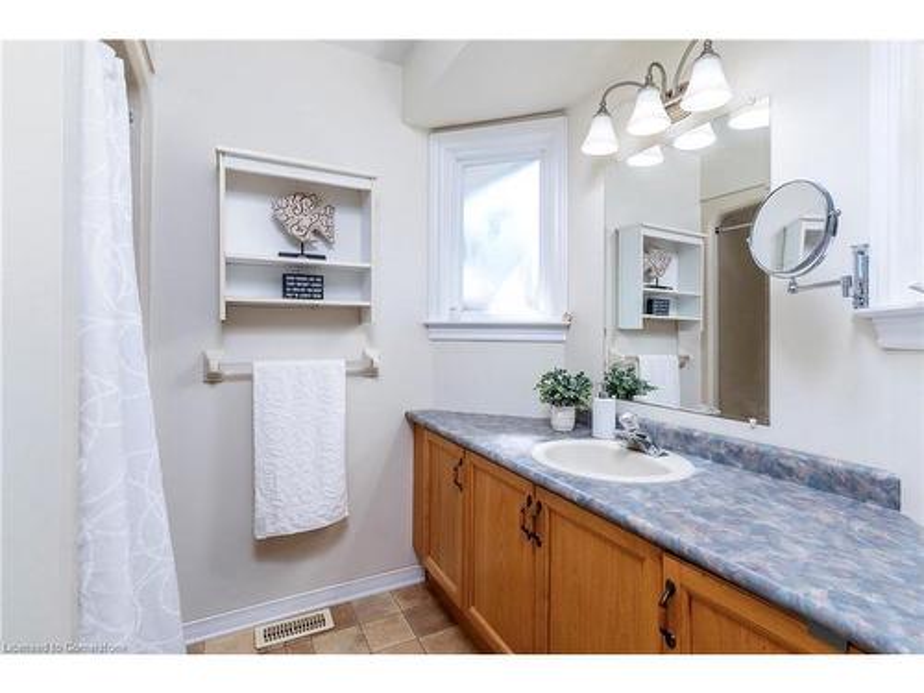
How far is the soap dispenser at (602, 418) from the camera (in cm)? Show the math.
Endpoints: (604, 397), (604, 439)
Physical size ≈ 15.6 cm
Size in the image = 439 − 397 = 42 px
Focal length ≈ 420 px
Distance = focal length × physical size / size in the image = 420 × 15.6 / 42 = 156.0 cm
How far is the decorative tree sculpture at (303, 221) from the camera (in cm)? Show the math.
Endpoints: (303, 191), (303, 258)
Physical size ≈ 27.7 cm
Size in the image = 258 − 191 = 67 px
Distance = focal length × physical size / size in the image = 420 × 27.7 / 67 = 173.6 cm
